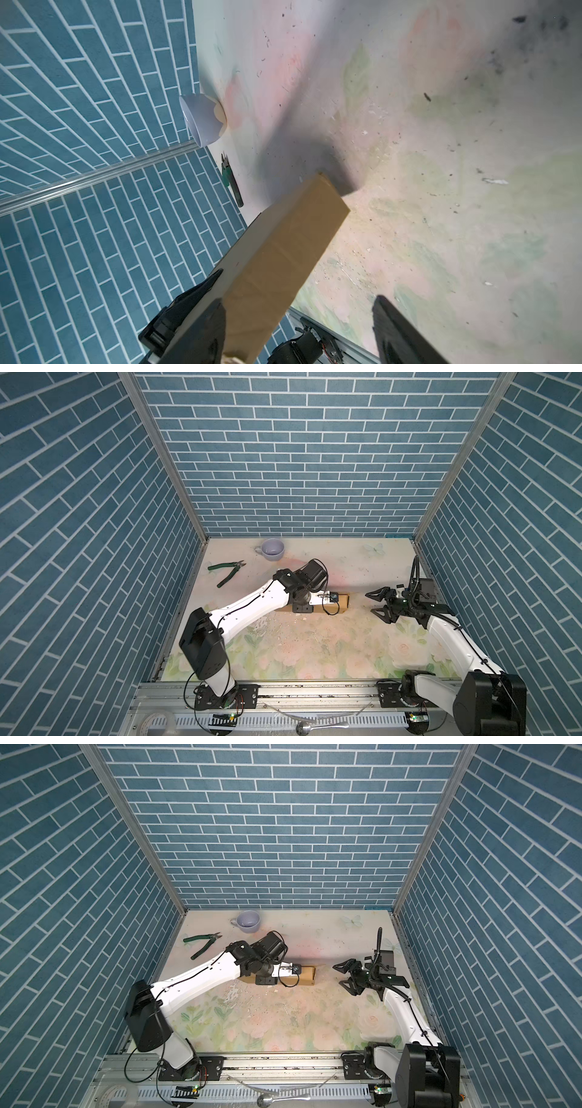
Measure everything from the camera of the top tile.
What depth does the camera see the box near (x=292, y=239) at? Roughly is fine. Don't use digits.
seven inches
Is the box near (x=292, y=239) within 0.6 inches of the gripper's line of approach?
nope
